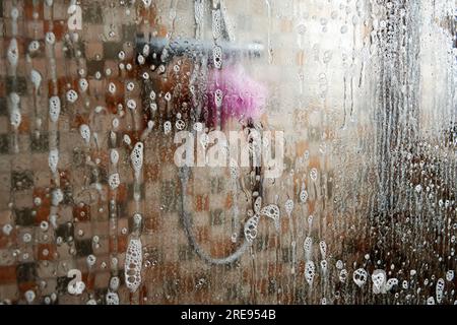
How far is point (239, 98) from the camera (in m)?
0.90
